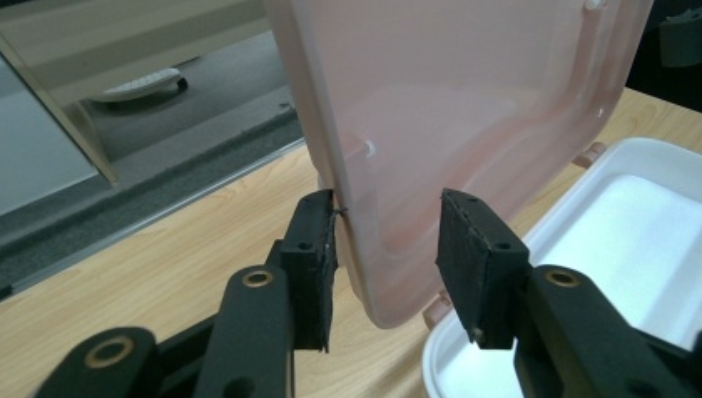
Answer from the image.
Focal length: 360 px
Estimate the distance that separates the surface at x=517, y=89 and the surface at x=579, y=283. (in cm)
They're about 16.5 centimetres apart.
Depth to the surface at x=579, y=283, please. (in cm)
Estimated at 6.5 centimetres.
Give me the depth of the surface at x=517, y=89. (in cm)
It's roughly 20.2 centimetres from the lens.
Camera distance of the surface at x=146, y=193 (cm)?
Around 128.9 centimetres.
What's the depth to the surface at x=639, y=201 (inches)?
14.1 inches.
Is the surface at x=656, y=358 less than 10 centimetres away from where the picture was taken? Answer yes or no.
Yes
